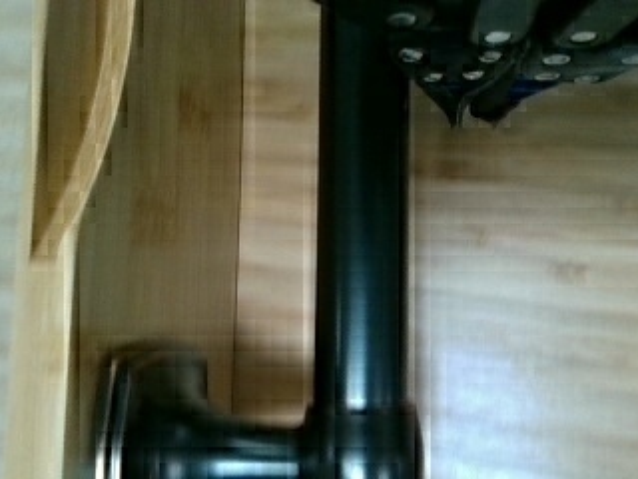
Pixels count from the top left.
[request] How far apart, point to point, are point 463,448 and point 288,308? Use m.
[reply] Around 0.071 metres.
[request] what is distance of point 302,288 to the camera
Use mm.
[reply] 204 millimetres, roughly.
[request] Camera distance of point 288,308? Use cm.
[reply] Its depth is about 20.4 centimetres.
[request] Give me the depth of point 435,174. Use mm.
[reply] Roughly 199 millimetres from the viewpoint.
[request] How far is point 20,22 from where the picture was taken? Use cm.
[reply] I'd say 23.4 centimetres.
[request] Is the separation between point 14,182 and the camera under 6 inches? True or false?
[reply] False
